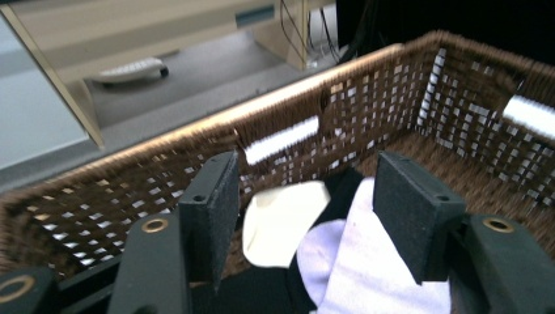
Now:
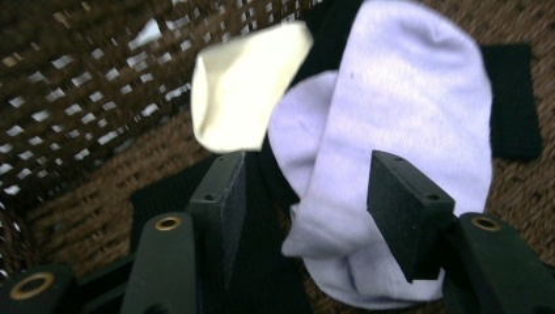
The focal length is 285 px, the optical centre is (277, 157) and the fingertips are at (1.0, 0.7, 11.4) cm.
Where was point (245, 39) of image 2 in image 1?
[283, 188]
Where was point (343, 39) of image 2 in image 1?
[349, 200]
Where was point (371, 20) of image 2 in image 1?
[366, 192]
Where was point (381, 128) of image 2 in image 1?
[373, 261]
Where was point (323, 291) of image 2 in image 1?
out of view
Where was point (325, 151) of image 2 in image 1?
[335, 272]
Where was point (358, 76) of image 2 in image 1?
[358, 225]
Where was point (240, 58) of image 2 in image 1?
[279, 200]
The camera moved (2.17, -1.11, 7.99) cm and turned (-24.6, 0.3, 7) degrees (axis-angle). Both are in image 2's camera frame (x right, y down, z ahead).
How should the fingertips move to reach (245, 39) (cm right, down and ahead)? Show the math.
In image 1: (283, 188)
Lens distortion: small
With the camera's turn undone = (283, 188) rotated by (24.6, -0.3, -7) degrees = (278, 62)
Shift in x = 278 − 245 = 33 px
Pixels from centre = 278 − 277 = 1 px
Depth = (focal length × move right − pixels from centre × move ahead) ÷ shift = (285 × 2.17 − 1 × 7.99) ÷ 33 = (618.45 − 7.99) ÷ 33 = 610.46 ÷ 33 = 18.5 cm
Right of the camera = (x − centre x) × depth ÷ focal length = (245 − 277) × 18.5 ÷ 285 = -2.1 cm
Down from the camera = (y − centre y) × depth ÷ focal length = (39 − 157) × 18.5 ÷ 285 = -7.7 cm
From the fingertips = (right, down, depth) − fingertips = (-2.1, -7.7, 18.5) − (1.0, 0.7, 11.4) = (-3.1, -8.4, 7.1) cm
Between the fingers? no
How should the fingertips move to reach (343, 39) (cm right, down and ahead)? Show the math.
In image 1: (349, 200)
Lens distortion: small
With the camera's turn undone = (349, 200) rotated by (24.6, -0.3, -7) degrees = (347, 66)
Shift in y = 66 − 39 = 27 px
Pixels from centre = 66 − 157 = -91 px
Depth = (focal length × move down − pixels from centre × move ahead) ÷ shift = (285 × (-1.11) − (-91) × 7.99) ÷ 27 = (-316.35 − (-727.09)) ÷ 27 = 410.74 ÷ 27 = 15.2 cm
Right of the camera = (x − centre x) × depth ÷ focal length = (343 − 277) × 15.2 ÷ 285 = 3.5 cm
Down from the camera = (y − centre y) × depth ÷ focal length = (39 − 157) × 15.2 ÷ 285 = -6.3 cm
From the fingertips = (right, down, depth) − fingertips = (3.5, -6.3, 15.2) − (1.0, 0.7, 11.4) = (2.5, -7.0, 3.8) cm
Between the fingers? no
